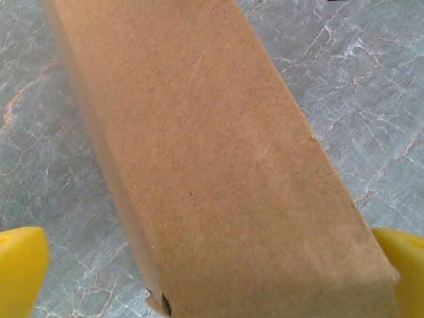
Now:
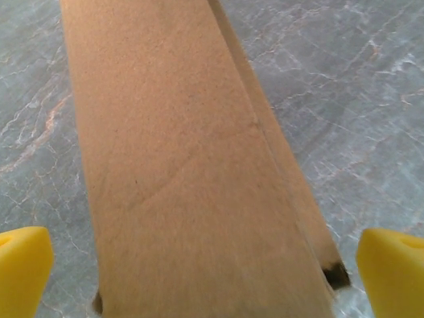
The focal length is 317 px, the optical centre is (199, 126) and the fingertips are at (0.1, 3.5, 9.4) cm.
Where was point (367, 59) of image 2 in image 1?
[323, 44]
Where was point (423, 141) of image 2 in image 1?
[371, 119]
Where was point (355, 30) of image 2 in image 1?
[312, 15]
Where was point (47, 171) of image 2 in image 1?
[12, 168]
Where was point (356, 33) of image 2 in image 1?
[312, 18]
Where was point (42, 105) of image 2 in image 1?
out of view
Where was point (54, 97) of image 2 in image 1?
[9, 87]
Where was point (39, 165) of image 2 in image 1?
[1, 163]
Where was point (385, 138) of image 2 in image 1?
[341, 118]
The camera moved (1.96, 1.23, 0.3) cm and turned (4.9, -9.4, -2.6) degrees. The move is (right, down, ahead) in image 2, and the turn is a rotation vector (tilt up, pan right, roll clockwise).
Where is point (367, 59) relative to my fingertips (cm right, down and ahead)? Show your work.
Match in image 1: (323, 44)
Lens distortion: small
Without the rotation = (323, 44) rotated by (-4.9, 9.4, 2.6) degrees = (388, 74)
Shift in x = 388 - 367 = 21 px
Pixels from centre = 388 - 199 = 189 px
Depth = (focal length * move right - pixels from centre * move ahead) / shift = (317 * 1.96 - 189 * 0.3) / 21 = (621.32 - 56.7) / 21 = 564.62 / 21 = 26.9 cm
Right of the camera = (x - centre x) * depth / focal length = (367 - 199) * 26.9 / 317 = 14.3 cm
Down from the camera = (y - centre y) * depth / focal length = (59 - 126) * 26.9 / 317 = -5.7 cm
Offset = (right, down, depth) - fingertips = (14.3, -5.7, 26.9) - (0.1, 3.5, 9.4) = (14.2, -9.2, 17.5) cm
Is that point where the fingertips would close? no
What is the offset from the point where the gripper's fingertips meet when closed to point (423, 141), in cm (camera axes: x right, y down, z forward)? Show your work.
Match in image 1: (371, 119)
Lens distortion: small
Without the rotation = (371, 119) rotated by (-4.9, 9.4, 2.6) degrees = (446, 157)
Shift in x = 446 - 423 = 23 px
Pixels from centre = 446 - 199 = 247 px
Depth = (focal length * move right - pixels from centre * move ahead) / shift = (317 * 1.96 - 247 * 0.3) / 23 = (621.32 - 74.1) / 23 = 547.22 / 23 = 23.8 cm
Right of the camera: about 17.0 cm
Down from the camera: about 1.1 cm
Offset = (right, down, depth) - fingertips = (17.0, 1.1, 23.8) - (0.1, 3.5, 9.4) = (16.9, -2.4, 14.4) cm
Is that point where the fingertips would close? no
